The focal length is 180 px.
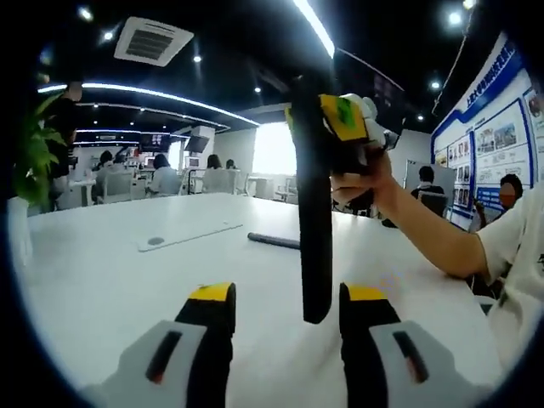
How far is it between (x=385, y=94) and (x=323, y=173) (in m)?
1.126

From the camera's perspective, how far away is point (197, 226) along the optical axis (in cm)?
43.1

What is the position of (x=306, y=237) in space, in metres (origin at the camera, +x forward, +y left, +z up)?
(0.088, -0.011, -0.015)

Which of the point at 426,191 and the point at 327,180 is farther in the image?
the point at 426,191

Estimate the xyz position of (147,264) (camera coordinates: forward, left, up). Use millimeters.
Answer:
(217, 222, -94)

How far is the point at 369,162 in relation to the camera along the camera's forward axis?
0.187 m

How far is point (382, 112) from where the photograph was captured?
2.693 ft

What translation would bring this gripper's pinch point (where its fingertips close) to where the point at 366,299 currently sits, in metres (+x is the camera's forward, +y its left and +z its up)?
(-0.041, -0.049, -0.002)

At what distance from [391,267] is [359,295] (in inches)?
10.52

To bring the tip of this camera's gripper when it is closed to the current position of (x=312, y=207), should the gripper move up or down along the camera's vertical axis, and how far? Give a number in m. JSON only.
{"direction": "up", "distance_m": 0.050}

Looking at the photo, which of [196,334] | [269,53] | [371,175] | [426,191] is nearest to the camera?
[196,334]

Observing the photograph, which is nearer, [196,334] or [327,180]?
[196,334]

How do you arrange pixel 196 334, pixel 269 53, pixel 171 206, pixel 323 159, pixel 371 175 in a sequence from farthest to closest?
pixel 269 53 > pixel 171 206 > pixel 371 175 > pixel 323 159 > pixel 196 334

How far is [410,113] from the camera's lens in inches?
116.15

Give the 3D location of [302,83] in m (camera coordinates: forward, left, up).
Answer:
(0.083, -0.010, 0.069)

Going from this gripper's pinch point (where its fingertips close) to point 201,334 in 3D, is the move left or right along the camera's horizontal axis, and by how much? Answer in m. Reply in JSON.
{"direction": "left", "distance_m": 0.032}

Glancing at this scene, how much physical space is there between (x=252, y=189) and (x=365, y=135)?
4556 mm

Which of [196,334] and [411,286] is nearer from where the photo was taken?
[196,334]

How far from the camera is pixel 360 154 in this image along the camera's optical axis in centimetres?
15.0

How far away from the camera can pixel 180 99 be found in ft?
9.938

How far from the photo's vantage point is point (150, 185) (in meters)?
2.016

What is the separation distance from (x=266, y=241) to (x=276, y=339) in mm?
249

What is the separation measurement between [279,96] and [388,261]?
14.840ft

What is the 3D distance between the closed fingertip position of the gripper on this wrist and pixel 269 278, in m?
0.137

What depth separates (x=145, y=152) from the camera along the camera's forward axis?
7.744ft

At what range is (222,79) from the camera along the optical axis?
287.3 centimetres

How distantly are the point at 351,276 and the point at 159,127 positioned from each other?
725.1cm
